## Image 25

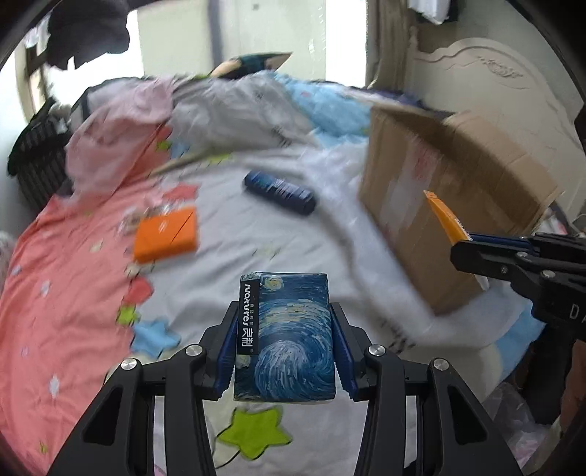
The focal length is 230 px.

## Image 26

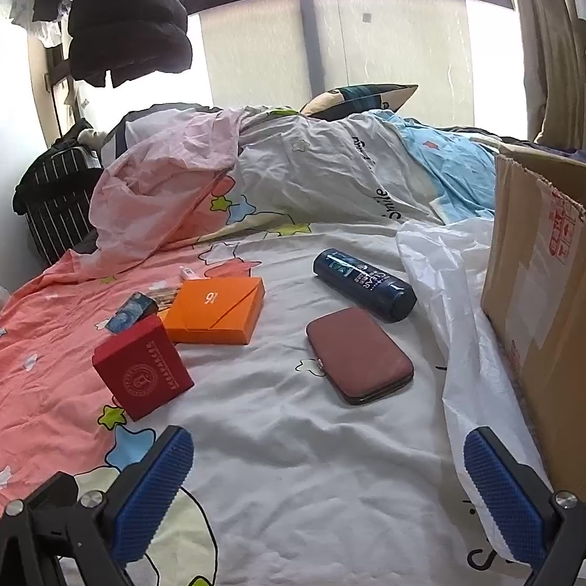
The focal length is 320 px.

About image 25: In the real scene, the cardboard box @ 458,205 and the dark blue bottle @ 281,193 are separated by 248 mm, point to point.
